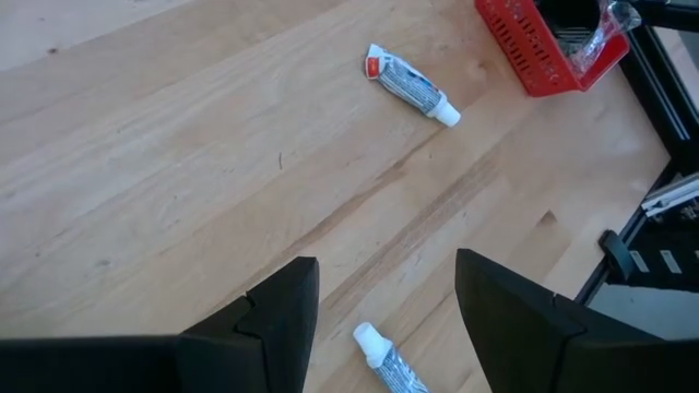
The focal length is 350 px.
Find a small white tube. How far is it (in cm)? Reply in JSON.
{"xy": [387, 364], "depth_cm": 25.4}
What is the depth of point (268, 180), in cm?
26.1
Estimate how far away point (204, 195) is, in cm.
24.3
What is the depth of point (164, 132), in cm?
23.8
